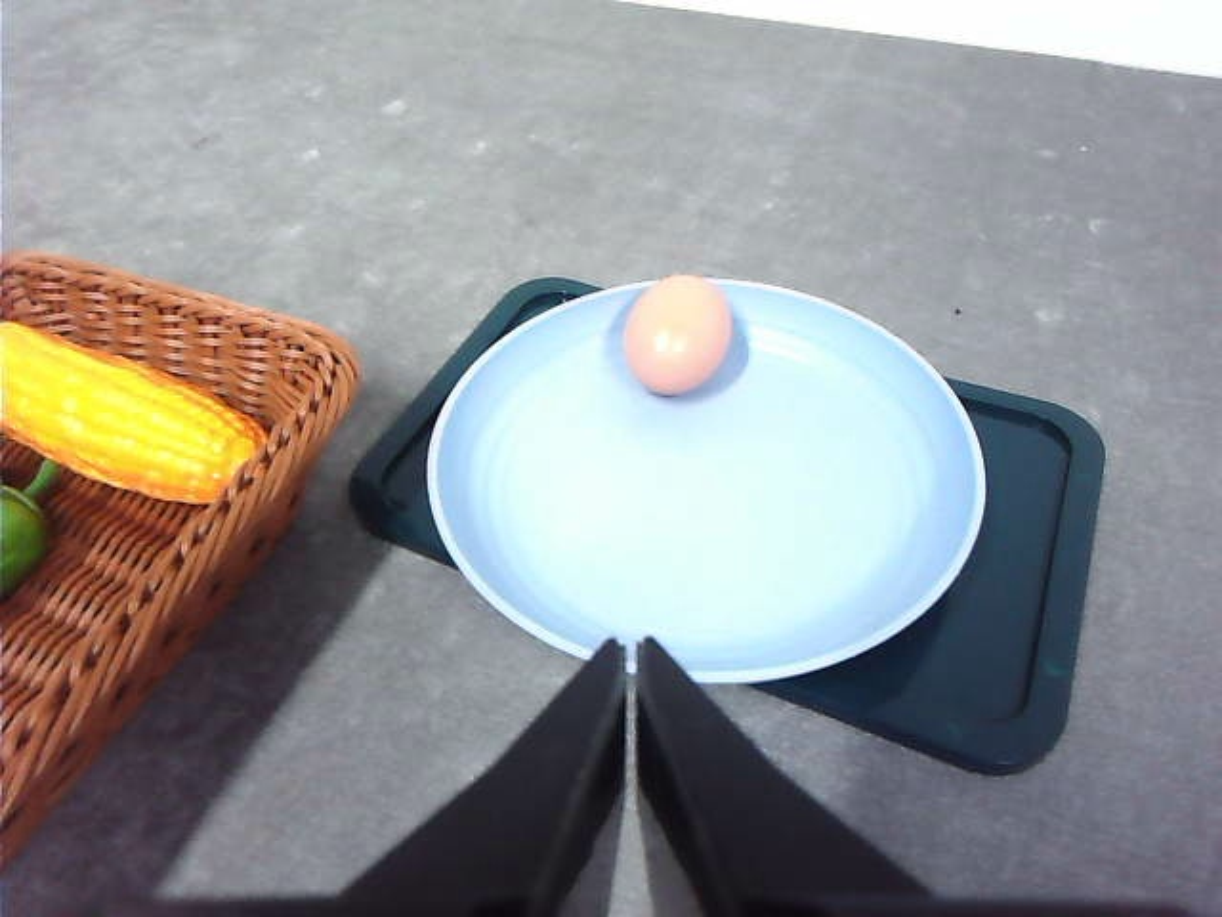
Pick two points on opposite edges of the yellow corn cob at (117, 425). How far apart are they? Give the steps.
Physical size ≈ 4.6 cm
Endpoints: (99, 480), (139, 363)
Apparent size = √((139 − 99)² + (480 − 363)²) = 124 px
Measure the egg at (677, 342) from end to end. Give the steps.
Physical size ≈ 5.0 cm
Endpoints: (677, 276), (677, 394)
Apparent size = 394 − 276 = 118 px
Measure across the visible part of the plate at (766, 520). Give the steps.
Physical size ≈ 19.4 cm
Endpoints: (428, 481), (984, 481)
Apparent size = 984 − 428 = 556 px
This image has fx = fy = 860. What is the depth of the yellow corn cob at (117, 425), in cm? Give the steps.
Depth = focal length × physical size / apparent size = 860 × 4.6 / 124 = 31.9 cm
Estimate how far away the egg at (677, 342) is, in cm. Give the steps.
Depth = focal length × physical size / apparent size = 860 × 5.0 / 118 = 36.4 cm
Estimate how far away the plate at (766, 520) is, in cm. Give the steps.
Depth = focal length × physical size / apparent size = 860 × 19.4 / 556 = 30.0 cm
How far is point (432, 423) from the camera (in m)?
0.368
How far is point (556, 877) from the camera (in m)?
0.069
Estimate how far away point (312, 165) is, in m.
0.518
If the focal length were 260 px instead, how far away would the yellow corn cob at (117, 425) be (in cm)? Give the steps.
Depth = focal length × physical size / apparent size = 260 × 4.6 / 124 = 9.6 cm
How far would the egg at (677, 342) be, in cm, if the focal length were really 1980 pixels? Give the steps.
Depth = focal length × physical size / apparent size = 1980 × 5.0 / 118 = 83.9 cm
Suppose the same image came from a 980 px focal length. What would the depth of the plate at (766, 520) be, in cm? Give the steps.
Depth = focal length × physical size / apparent size = 980 × 19.4 / 556 = 34.2 cm
